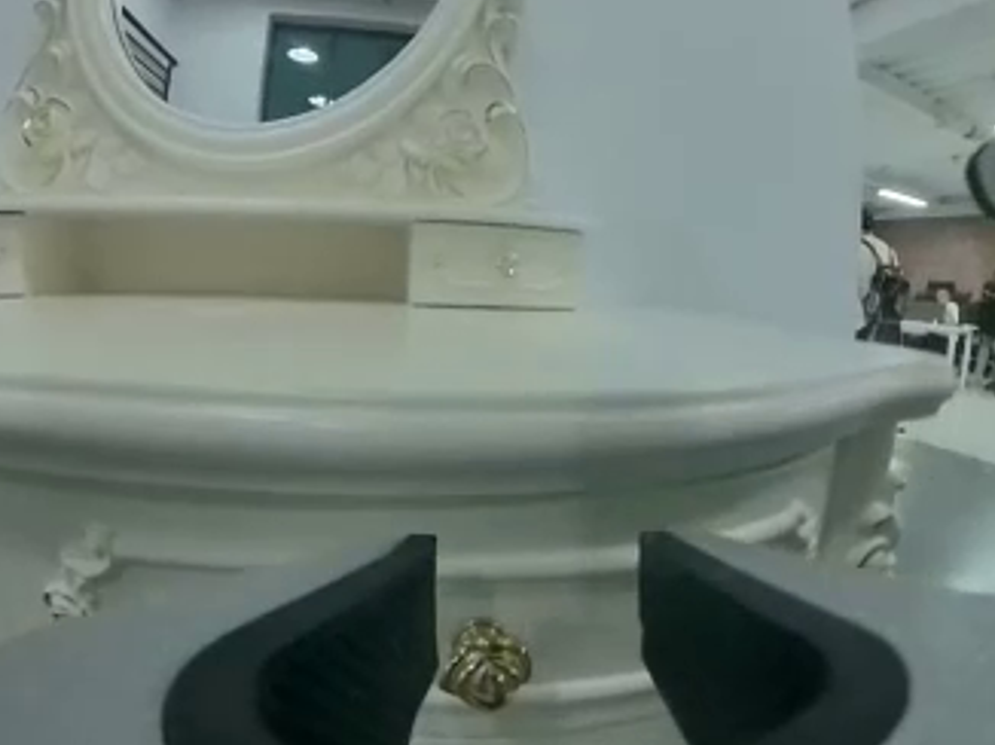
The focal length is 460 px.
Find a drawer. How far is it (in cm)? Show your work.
Position in the image: (459, 267)
Endpoints: (409, 263), (580, 270)
Size in the image = √((580 - 409)² + (270 - 263)²) = 171 px
True size ≈ 16.7 cm
Depth = focal length · true size / size in the image = 460 · 16.7 / 171 = 44.9 cm
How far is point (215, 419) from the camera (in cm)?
11.3
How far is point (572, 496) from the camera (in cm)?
14.1
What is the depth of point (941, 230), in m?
4.306
